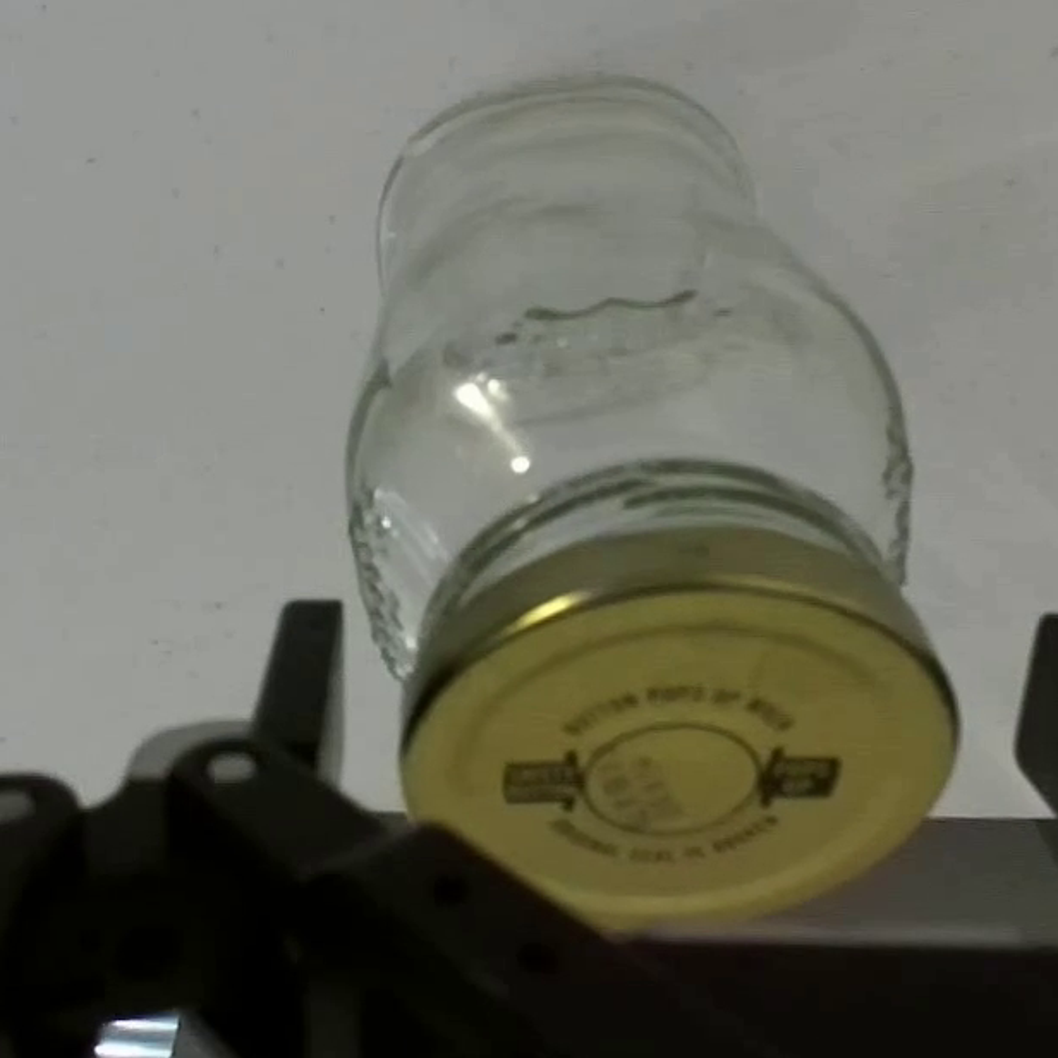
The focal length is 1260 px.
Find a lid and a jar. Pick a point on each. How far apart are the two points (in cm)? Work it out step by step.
Lid: at (679, 746), depth ≈ 16.7 cm
Jar: at (634, 466), depth ≈ 18.1 cm
Difference in the image plane ≈ 3.8 cm
Depth difference = 18.1 − 16.7 = 1.4 cm
Distance = √(difference in the image plane² + depth difference²) = √(3.8² + 1.4²) = 4.0 cm
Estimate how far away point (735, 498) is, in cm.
17.3
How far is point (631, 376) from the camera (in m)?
0.19
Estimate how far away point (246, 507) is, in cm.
33.6
